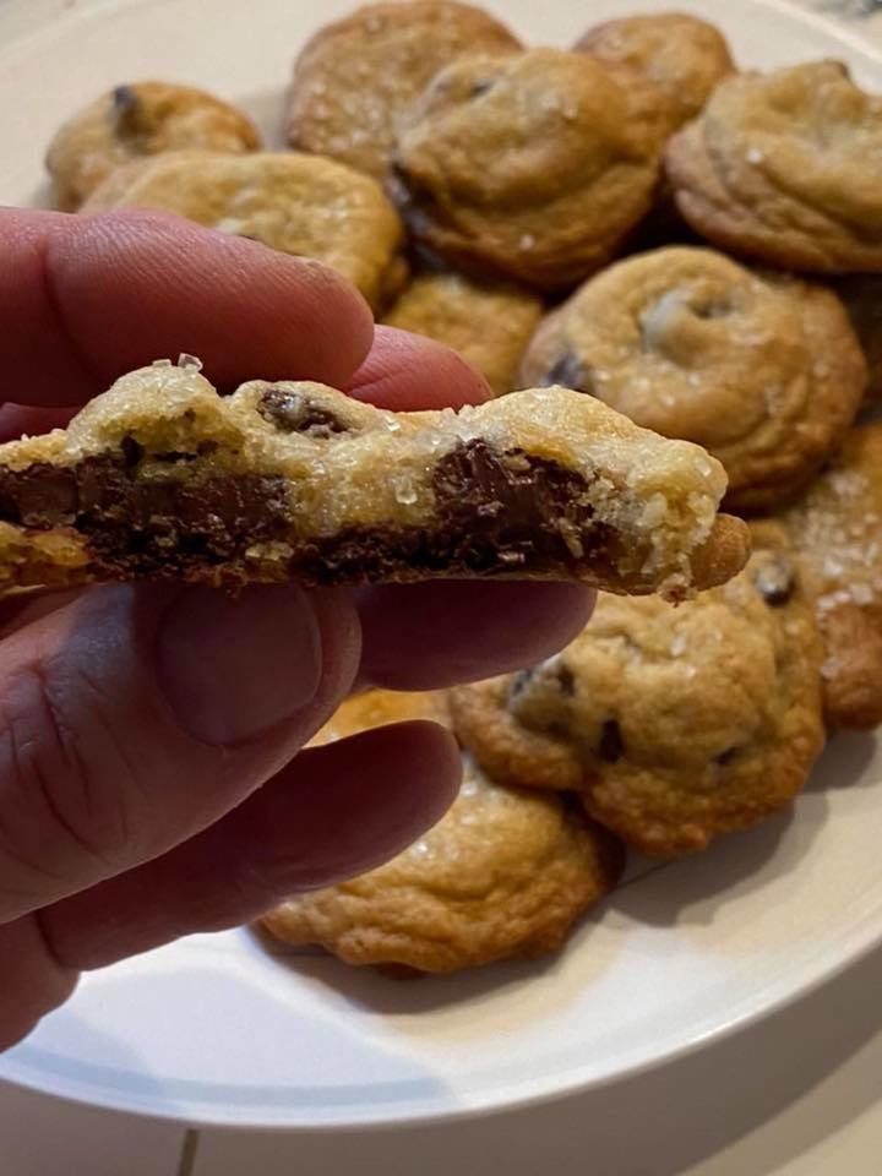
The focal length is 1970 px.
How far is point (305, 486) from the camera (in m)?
0.215
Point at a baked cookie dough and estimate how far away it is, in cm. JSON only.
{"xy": [668, 713], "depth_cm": 33.1}
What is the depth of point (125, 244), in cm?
27.9
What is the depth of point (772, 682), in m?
0.336
